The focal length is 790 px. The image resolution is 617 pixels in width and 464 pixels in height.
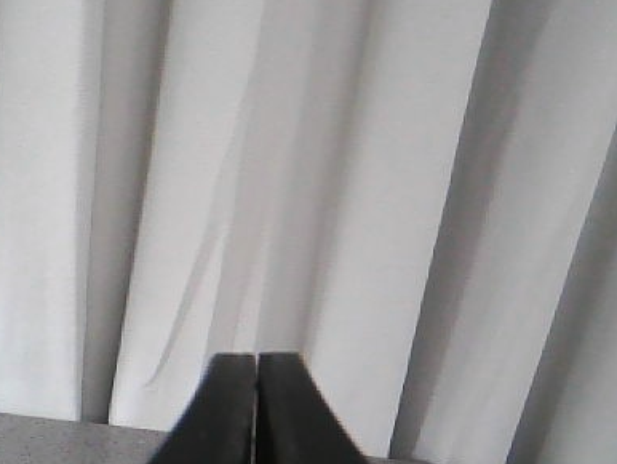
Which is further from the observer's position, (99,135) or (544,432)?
(544,432)

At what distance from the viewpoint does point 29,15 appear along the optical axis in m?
0.60

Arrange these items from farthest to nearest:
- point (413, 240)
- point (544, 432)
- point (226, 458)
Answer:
point (544, 432), point (413, 240), point (226, 458)

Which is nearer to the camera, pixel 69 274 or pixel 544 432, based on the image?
pixel 69 274

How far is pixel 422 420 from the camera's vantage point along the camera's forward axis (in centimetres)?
81.2

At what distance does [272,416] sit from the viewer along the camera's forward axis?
92 mm

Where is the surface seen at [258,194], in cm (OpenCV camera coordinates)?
(-4.4, -3.3, 68.5)

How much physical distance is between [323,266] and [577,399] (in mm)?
308

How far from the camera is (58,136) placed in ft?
2.07

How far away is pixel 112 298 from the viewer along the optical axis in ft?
2.39

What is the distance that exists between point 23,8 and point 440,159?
0.36 meters

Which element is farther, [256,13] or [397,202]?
[397,202]

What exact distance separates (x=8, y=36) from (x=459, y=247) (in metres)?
0.43

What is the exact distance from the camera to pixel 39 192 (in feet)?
2.14

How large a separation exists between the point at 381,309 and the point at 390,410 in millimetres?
111

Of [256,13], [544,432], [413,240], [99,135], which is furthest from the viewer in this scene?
[544,432]

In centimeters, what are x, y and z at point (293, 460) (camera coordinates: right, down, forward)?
(-0.2, 2.4, 8.3)

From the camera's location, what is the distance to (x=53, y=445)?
705mm

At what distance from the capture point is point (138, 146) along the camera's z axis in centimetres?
68.9

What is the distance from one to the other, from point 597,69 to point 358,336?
1.015 feet

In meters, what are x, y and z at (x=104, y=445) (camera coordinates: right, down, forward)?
(-0.188, 0.197, 0.722)

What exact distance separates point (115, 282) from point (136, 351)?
6.7 centimetres

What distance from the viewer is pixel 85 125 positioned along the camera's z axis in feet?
2.06
